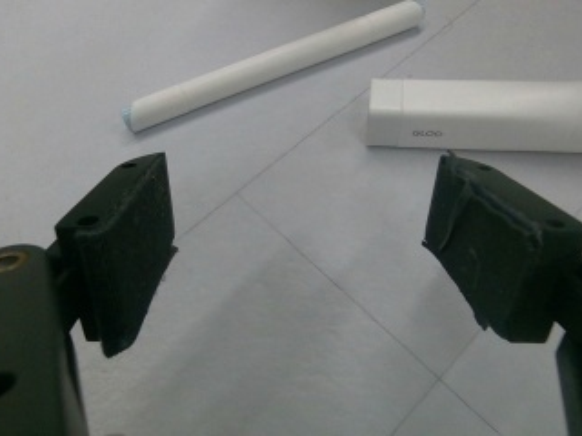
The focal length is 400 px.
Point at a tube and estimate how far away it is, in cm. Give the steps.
Position in the image: (511, 115)
Edge pixels: (511, 149), (512, 80)
Apparent span = √((512 − 511)² + (149 − 80)²) = 69 px
Actual span ≈ 2.4 cm
Distance = focal length × actual span / apparent span = 400 × 2.4 / 69 = 13.9 cm
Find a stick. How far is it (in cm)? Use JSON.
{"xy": [271, 62], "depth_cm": 17.6}
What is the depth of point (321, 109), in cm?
17.0
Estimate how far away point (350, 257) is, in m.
0.14
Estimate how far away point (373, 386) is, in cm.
11.4
